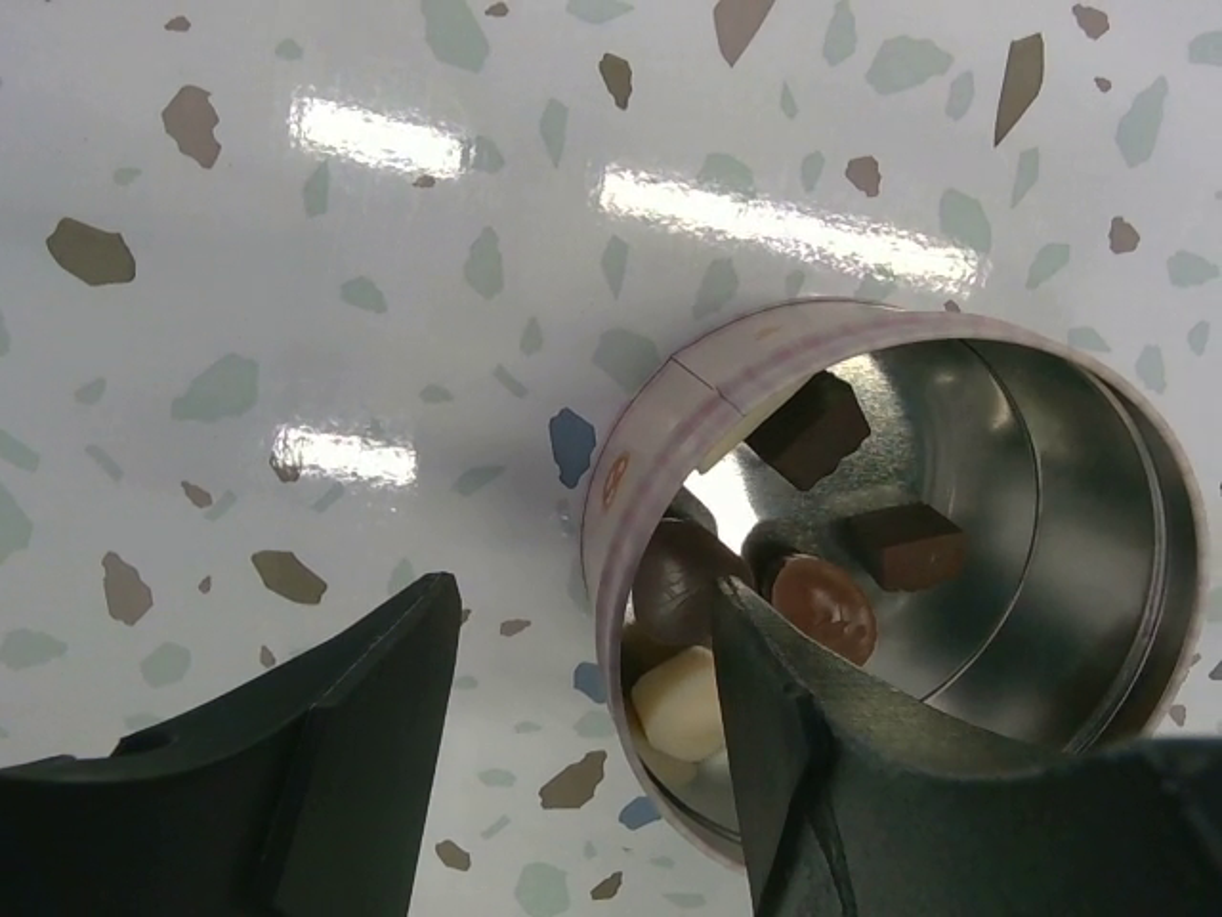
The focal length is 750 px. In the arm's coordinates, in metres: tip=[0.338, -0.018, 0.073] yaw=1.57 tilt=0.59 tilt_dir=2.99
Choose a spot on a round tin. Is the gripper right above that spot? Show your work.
Round tin: at (652, 440)
Spot straight below the gripper: (568, 498)
Error right in the picture ~ 0.017 m
Error up in the picture ~ 0.025 m
Picture right, in the arm's axes = (cos(yaw), sin(yaw)) = (cos(1.57), sin(1.57)) = (0.001, 1.000)
Picture up, in the arm's axes = (-sin(yaw), cos(yaw)) = (-1.000, 0.001)
Move = error right * picture right + error up * picture up = 0.017 * (0.001, 1.000) + 0.025 * (-1.000, 0.001) = (-0.025, 0.017) m
Target = tip + move = (0.338, -0.018) + (-0.025, 0.017) = (0.313, -0.001) m
Length of the move = sqrt((-0.025)**2 + 0.017**2) = 0.030 m
Lined up (within 0.02 m)? 0.030 >= 0.02, so no
